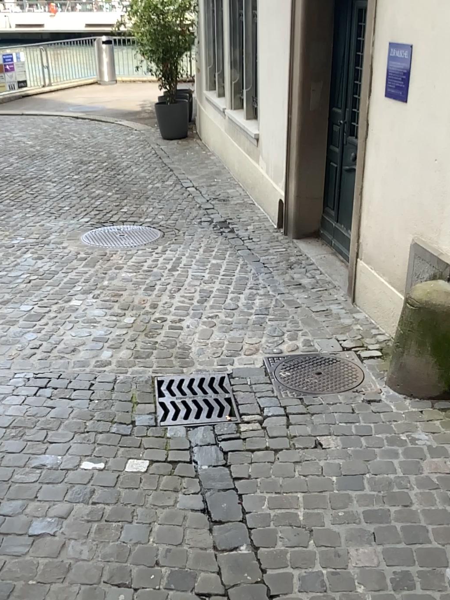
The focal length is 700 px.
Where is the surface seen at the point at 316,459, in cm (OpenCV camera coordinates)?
(37, 65, 280)

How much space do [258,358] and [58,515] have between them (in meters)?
1.62

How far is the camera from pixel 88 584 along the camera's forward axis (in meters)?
2.13

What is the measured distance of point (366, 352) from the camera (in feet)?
12.6

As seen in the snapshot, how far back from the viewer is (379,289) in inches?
163

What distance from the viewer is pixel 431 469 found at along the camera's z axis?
2.67 m

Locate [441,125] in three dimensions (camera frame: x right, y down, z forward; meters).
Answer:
(1.01, -0.81, 3.27)

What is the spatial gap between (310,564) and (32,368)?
198cm

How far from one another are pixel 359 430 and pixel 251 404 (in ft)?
1.81

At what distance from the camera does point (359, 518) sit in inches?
95.0

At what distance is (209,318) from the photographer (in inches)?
170

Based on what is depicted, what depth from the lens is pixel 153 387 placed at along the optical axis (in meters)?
3.46

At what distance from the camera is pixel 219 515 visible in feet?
8.13

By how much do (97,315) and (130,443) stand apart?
5.01 feet

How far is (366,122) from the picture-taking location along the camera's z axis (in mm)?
4007

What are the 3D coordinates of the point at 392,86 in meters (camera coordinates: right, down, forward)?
(0.88, -1.12, 3.71)
